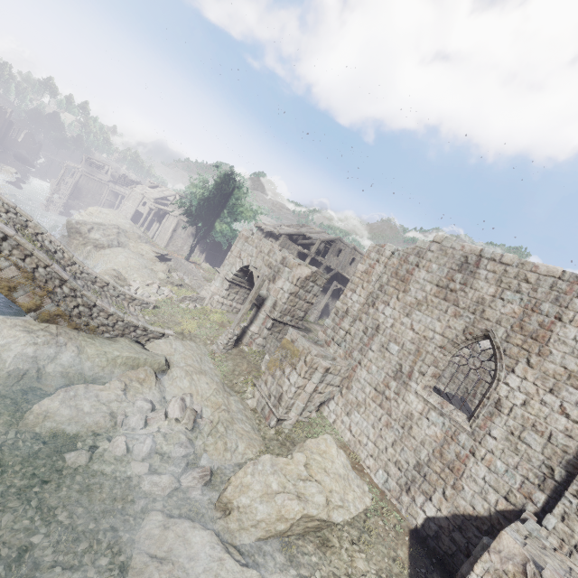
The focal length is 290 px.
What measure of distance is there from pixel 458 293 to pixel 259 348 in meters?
10.7

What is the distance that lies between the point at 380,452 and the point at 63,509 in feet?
32.4

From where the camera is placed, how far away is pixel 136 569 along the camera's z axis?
6.17 metres

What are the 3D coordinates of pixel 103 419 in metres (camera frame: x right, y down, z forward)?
(-5.98, 4.20, 9.30)

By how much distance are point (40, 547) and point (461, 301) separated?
13715mm

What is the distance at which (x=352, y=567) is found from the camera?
311 inches

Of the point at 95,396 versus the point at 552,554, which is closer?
the point at 552,554

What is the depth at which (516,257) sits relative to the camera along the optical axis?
10.2 meters

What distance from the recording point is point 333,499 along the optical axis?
8.06 m

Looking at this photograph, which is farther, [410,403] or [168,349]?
[168,349]

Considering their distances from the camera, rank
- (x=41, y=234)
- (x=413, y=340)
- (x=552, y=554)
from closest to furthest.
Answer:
(x=552, y=554) → (x=413, y=340) → (x=41, y=234)

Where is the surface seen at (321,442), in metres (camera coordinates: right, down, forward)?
(1.02, 4.85, 9.16)

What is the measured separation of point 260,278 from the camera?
15.7 metres

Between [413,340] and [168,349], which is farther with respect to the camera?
[168,349]

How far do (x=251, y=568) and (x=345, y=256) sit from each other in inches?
1000

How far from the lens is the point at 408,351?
38.5 feet

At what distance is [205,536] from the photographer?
706cm

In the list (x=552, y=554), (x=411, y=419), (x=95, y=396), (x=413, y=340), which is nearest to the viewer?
(x=552, y=554)

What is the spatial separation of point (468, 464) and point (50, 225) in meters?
43.1

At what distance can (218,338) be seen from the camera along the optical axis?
1705 centimetres

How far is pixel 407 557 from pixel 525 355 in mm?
7133

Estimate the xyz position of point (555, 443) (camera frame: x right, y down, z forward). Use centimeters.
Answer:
(746, 433, 808)

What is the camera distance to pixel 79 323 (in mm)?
12297
